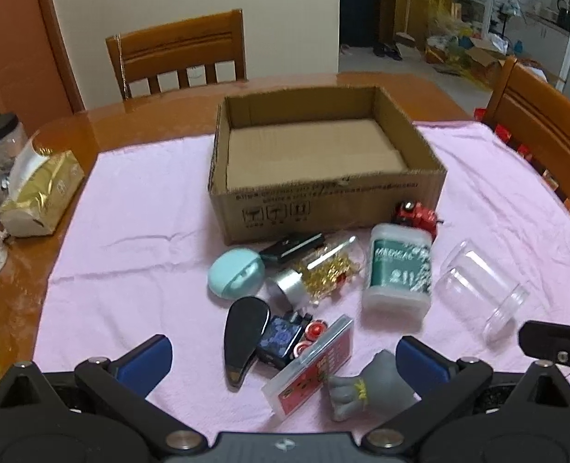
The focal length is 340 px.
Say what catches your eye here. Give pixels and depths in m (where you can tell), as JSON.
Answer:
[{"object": "clear plastic jar", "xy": [484, 296]}, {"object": "black oval case", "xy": [245, 338], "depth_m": 0.288}, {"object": "gold tissue pack", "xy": [43, 192], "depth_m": 0.395}, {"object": "red toy car", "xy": [418, 216], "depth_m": 0.334}, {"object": "red card box", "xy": [316, 369], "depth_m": 0.244}, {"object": "green-and-white medical bottle", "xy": [398, 272], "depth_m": 0.298}]

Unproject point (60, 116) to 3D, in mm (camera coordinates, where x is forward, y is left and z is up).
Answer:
(1762, 1424, 764)

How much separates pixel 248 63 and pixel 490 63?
217.0 centimetres

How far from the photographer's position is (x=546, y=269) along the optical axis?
0.33 metres

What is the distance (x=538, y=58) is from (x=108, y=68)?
4.67 meters

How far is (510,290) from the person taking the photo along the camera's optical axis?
0.952ft

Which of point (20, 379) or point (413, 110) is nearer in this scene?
point (20, 379)

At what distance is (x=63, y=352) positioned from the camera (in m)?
0.29

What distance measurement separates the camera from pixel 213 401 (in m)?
0.26

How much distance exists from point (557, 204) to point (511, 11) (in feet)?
14.20

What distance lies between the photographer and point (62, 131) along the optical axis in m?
0.64

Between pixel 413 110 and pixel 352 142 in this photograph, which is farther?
pixel 413 110

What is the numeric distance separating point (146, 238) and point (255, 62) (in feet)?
6.64

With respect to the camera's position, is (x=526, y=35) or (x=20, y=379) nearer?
(x=20, y=379)

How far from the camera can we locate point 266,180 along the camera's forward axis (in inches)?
16.98

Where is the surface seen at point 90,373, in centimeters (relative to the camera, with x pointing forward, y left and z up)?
(7.9, 5.5, -3.9)

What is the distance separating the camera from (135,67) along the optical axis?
2.726 ft

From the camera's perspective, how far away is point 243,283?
1.069 feet
